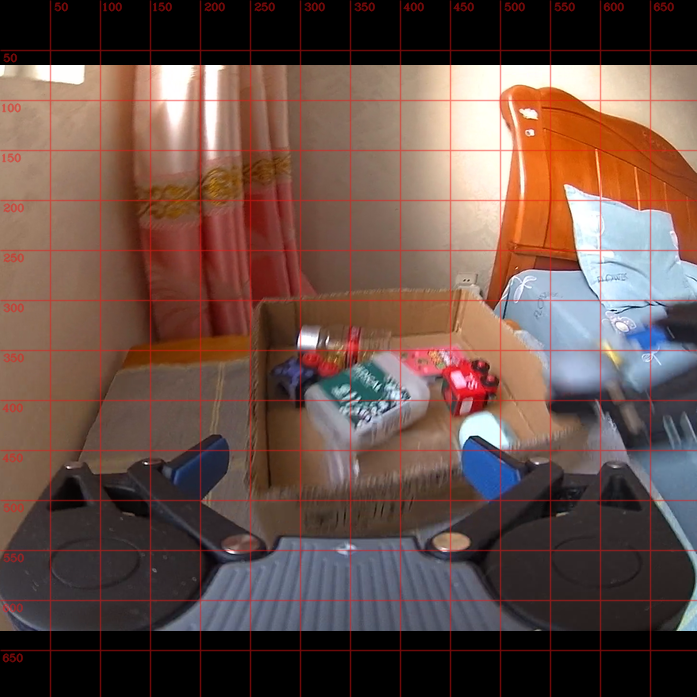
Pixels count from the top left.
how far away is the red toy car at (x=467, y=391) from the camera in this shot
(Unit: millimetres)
~303 mm

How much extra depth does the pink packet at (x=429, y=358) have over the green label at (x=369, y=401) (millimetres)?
~107 mm

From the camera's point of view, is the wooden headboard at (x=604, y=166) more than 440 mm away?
Yes

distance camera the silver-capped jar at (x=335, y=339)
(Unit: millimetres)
~349 mm

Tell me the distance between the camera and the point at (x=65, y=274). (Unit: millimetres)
~277 mm

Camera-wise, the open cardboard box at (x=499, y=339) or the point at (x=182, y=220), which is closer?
The open cardboard box at (x=499, y=339)

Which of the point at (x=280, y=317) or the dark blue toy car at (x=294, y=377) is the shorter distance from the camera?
The dark blue toy car at (x=294, y=377)

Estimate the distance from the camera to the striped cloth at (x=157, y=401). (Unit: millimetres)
~332 mm

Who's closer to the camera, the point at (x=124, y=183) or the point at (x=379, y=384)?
The point at (x=379, y=384)

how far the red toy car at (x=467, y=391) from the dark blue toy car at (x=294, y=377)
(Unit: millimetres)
~155 mm

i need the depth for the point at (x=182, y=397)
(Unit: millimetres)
~343 mm

